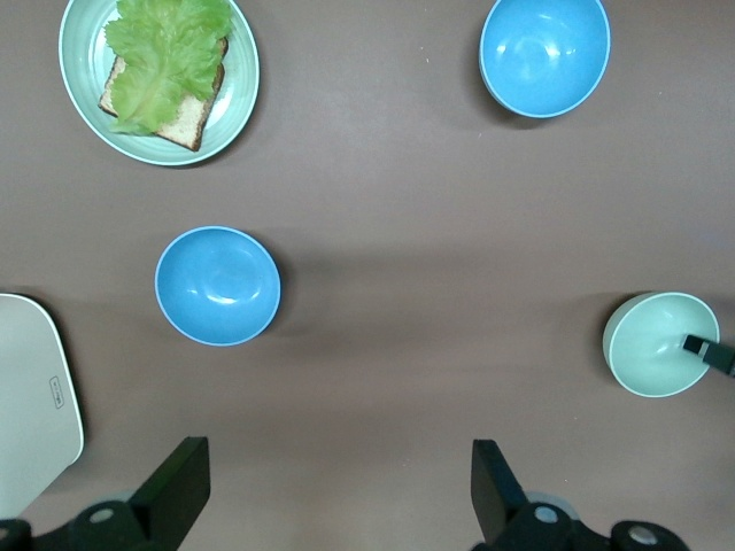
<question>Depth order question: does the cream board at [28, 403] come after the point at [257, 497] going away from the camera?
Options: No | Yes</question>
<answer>No</answer>
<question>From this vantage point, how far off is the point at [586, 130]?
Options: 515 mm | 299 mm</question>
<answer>515 mm</answer>
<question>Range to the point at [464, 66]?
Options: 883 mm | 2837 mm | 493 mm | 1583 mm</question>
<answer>493 mm</answer>
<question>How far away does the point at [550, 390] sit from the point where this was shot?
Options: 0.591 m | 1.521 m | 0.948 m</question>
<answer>0.591 m</answer>
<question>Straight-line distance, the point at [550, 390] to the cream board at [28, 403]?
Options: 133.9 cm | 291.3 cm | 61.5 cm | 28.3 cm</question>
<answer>61.5 cm</answer>
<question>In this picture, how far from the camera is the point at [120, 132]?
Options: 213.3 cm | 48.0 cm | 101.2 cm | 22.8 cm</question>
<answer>48.0 cm</answer>
